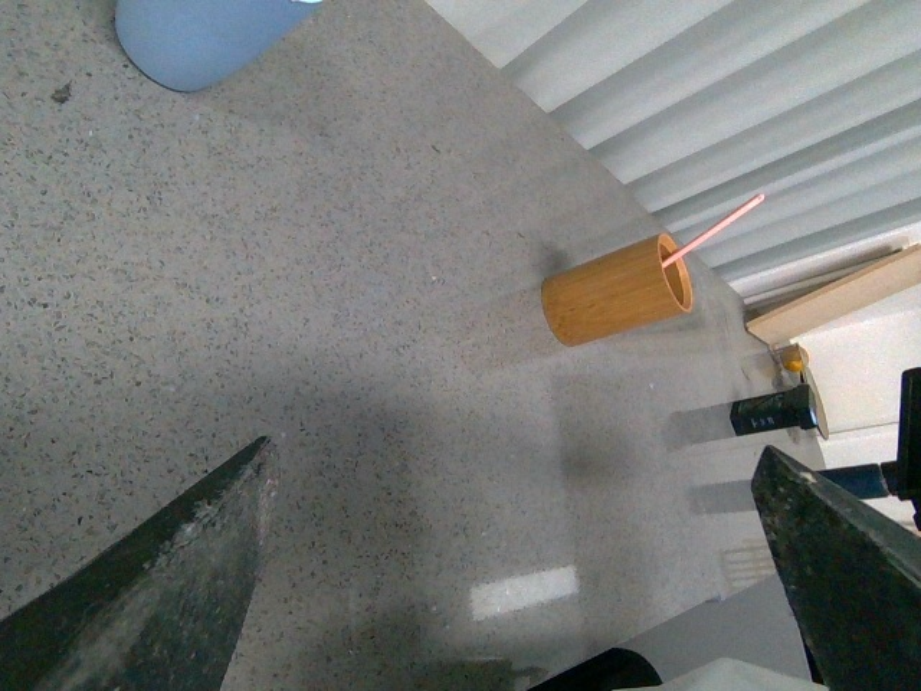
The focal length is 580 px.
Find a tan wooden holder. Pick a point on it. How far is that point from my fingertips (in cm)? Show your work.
Where the fingertips would meet: pixel (517, 458), depth ~ 10.2 cm
Tan wooden holder: pixel (622, 291), depth ~ 53.2 cm
Ahead = object depth - fingertip depth = 53.2 - 10.2 = 43.0 cm
Right of the fingertips ~ 14.1 cm
Down from the fingertips ~ -7.6 cm
Total distance = sqrt(ahead**2 + right**2 + down**2) = sqrt(43.0**2 + 14.1**2 + (-7.6)**2) = 45.9 cm
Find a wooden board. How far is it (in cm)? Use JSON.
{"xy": [894, 274], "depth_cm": 121.4}
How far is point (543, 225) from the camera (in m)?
0.65
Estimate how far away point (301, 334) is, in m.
0.34
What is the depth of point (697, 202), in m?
0.99
